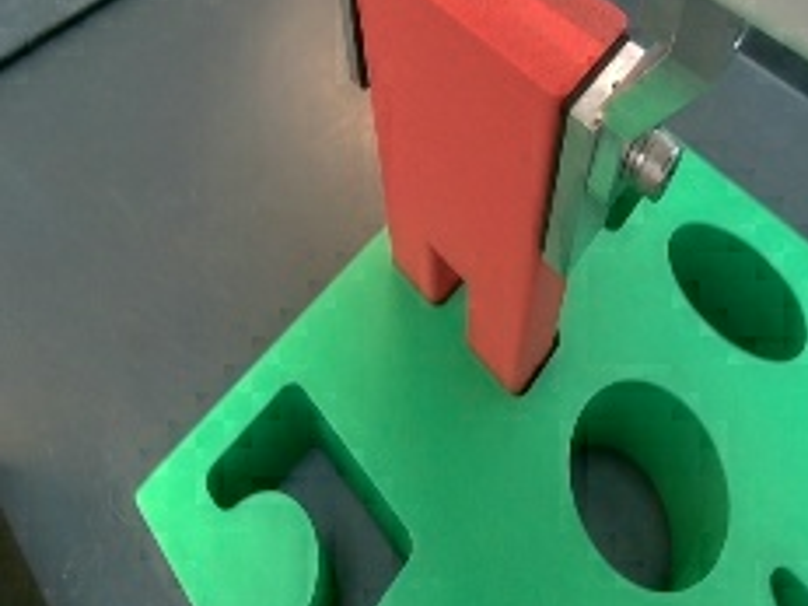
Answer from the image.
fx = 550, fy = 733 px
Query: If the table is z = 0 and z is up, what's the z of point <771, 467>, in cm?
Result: 5.1
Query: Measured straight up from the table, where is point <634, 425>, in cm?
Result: 2.4
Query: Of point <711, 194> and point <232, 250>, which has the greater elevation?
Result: point <711, 194>
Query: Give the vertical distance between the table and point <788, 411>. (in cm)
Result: 5.1
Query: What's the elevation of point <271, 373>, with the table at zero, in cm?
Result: 4.9
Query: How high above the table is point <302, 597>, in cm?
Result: 4.9
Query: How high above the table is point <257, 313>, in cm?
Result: 0.0
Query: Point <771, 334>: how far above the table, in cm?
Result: 3.1
